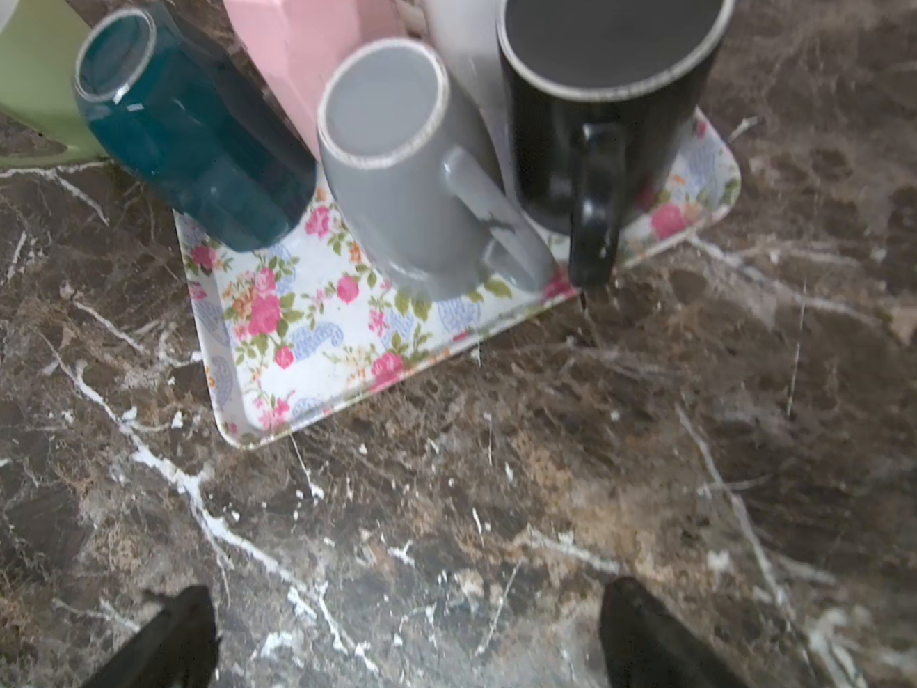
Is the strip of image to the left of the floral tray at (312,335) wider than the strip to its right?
No.
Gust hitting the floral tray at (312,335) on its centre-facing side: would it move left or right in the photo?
Left.
